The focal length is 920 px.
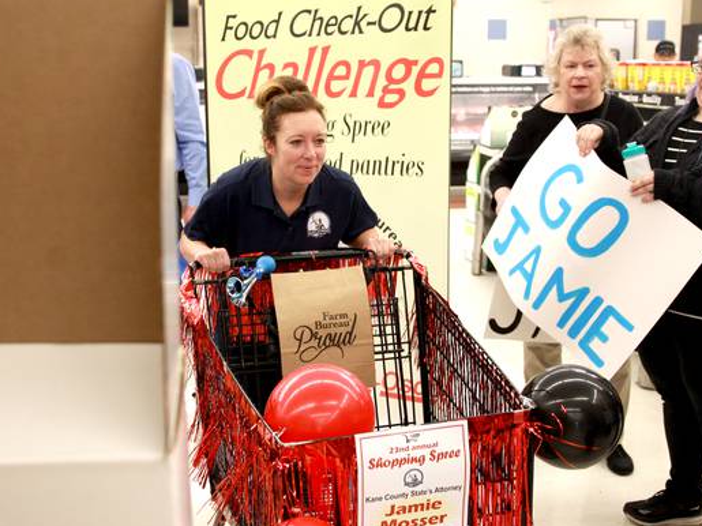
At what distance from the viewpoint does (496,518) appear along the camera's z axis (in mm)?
1903

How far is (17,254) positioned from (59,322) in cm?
8

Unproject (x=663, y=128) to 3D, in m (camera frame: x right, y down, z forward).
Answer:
(1.01, -0.43, 3.03)

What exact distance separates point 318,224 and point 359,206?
17 cm

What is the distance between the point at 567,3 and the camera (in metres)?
18.9

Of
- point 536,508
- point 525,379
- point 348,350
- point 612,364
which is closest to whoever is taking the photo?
point 348,350

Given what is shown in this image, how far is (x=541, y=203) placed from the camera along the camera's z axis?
310 centimetres

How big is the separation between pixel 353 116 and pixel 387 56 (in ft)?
0.88

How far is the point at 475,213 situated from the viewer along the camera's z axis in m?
7.09

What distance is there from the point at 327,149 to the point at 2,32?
114 inches

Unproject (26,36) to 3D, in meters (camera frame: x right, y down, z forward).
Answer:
(-0.31, -0.21, 0.86)

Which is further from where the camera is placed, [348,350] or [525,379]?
[525,379]

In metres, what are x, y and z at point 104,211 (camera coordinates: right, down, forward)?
(-0.24, -0.05, 0.88)

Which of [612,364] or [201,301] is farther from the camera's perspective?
[612,364]

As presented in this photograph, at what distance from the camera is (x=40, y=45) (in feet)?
2.80

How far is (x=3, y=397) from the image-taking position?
2.92ft

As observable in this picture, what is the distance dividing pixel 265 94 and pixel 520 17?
648 inches

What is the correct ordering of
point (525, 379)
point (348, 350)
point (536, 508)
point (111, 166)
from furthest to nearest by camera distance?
point (525, 379)
point (536, 508)
point (348, 350)
point (111, 166)

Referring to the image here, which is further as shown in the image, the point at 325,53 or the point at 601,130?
the point at 325,53

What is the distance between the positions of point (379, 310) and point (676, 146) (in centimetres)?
116

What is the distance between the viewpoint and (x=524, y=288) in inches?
123

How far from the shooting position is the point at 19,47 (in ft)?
2.81

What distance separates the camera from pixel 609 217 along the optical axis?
2907mm
